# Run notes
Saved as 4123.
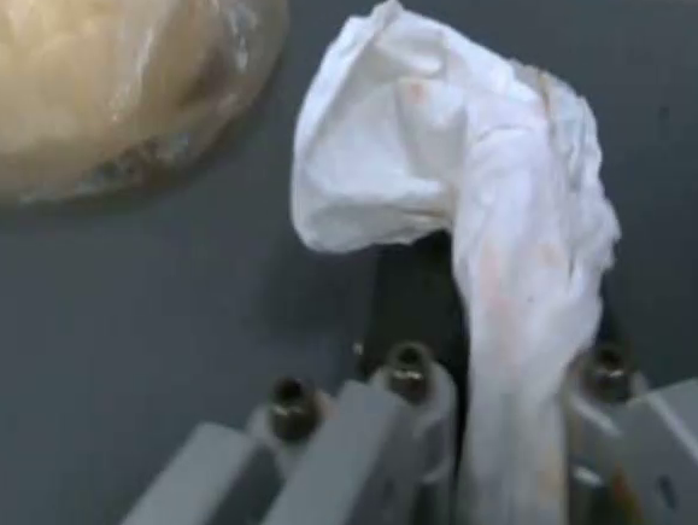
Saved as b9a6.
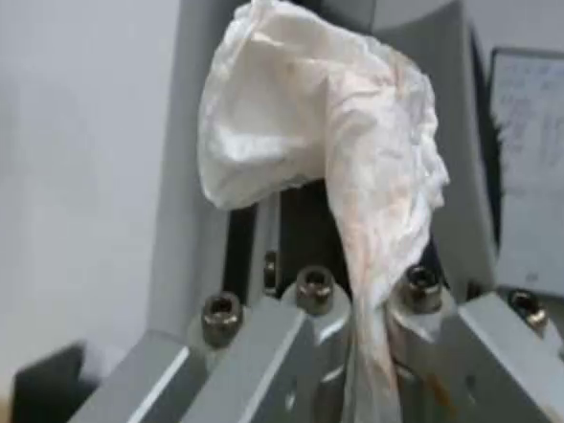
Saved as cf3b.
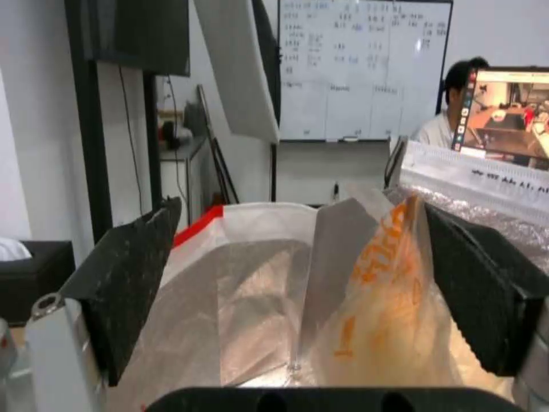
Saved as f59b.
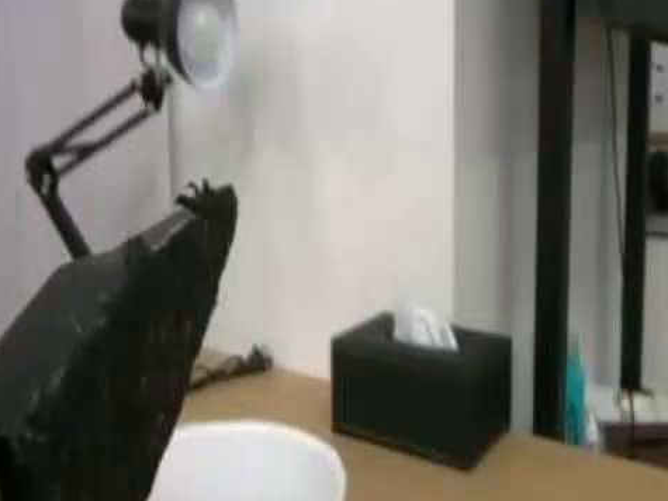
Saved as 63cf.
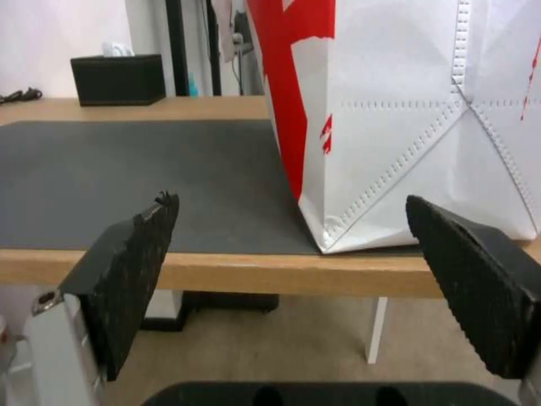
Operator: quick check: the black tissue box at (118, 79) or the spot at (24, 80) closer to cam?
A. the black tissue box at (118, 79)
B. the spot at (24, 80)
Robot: A
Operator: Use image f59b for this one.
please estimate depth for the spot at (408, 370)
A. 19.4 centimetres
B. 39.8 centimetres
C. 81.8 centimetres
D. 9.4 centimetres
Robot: C
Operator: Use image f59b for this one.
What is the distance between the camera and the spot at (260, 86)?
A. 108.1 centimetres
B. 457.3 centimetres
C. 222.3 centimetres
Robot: A
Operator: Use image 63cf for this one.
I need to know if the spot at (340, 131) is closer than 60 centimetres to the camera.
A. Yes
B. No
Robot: A
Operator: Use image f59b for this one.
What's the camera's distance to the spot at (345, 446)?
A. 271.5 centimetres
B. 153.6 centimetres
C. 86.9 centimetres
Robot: C
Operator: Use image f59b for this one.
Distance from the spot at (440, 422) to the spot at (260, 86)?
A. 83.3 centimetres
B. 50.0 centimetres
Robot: B
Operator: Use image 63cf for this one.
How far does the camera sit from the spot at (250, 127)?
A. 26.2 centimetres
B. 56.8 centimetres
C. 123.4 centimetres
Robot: B
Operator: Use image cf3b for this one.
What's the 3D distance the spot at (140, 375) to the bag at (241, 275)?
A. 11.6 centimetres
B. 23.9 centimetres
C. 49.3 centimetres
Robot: A
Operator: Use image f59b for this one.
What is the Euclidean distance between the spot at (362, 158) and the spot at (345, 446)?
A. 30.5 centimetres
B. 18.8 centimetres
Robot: A
